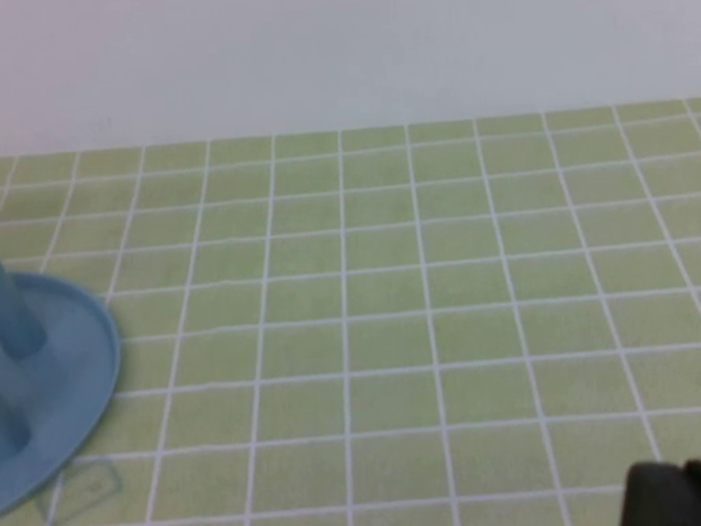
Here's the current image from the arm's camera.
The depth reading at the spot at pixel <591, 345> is 17.6 in.
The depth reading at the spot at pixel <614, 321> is 18.0 in.
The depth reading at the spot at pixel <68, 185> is 23.5 in.
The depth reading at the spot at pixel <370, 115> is 24.0 in.
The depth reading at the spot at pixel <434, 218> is 21.1 in.
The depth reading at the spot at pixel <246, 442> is 16.5 in.
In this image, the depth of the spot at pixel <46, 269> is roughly 21.0 in.
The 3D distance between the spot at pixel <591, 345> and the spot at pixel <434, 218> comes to 5.5 in.
